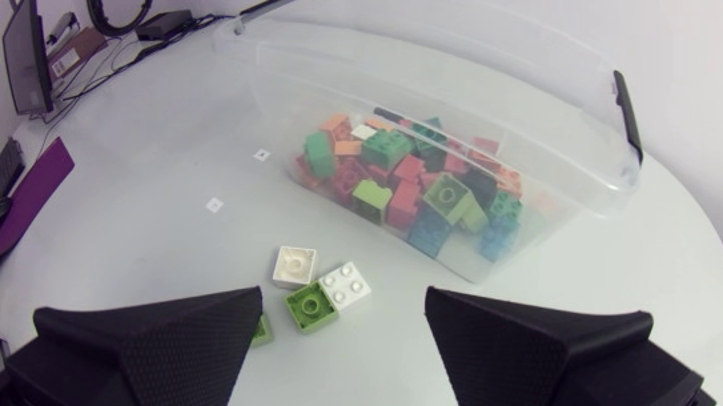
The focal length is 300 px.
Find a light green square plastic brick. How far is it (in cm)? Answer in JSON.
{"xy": [310, 306], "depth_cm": 23.5}
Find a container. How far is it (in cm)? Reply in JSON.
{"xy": [446, 119], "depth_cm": 11.8}
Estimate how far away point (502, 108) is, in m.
0.25
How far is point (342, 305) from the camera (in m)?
0.23
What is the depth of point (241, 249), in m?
0.28
